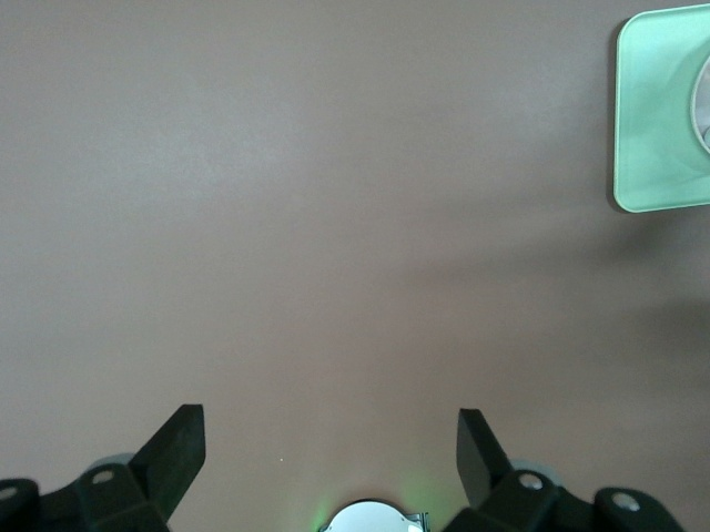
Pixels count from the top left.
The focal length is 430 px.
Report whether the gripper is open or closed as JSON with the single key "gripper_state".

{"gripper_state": "open"}

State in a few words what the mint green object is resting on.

A plain greyish-brown surface

is the tray at (653,122) closer than 30 cm to the camera

nope

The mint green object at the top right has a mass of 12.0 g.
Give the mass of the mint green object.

The mint green object has a mass of 12.0 g.

how far between the tray at (653,122) and point (257,28)

It's about 56.8 cm.

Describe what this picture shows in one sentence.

Two black gripper fingers reach in from the bottom over a mostly bare greyish-brown surface, with a mint green object with rounded corners partly visible at the top right.

